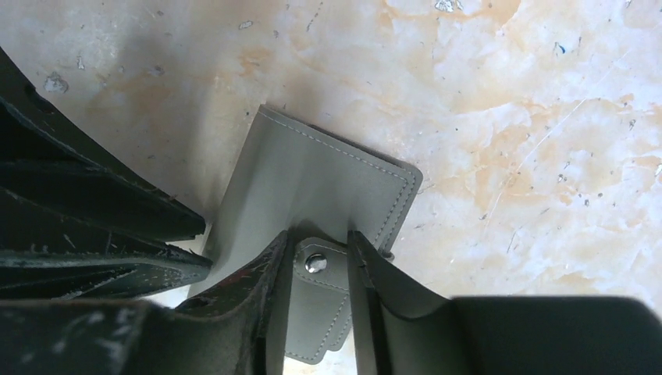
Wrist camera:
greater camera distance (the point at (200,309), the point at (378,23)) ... The point at (378,23).
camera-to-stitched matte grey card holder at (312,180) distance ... 5.9 in.
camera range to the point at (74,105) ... 5.7 in.
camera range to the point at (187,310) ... 2.7 in.
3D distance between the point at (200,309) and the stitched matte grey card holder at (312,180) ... 3.5 in.
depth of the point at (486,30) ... 5.8 in.
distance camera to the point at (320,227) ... 6.1 in.
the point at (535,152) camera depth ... 6.4 in.
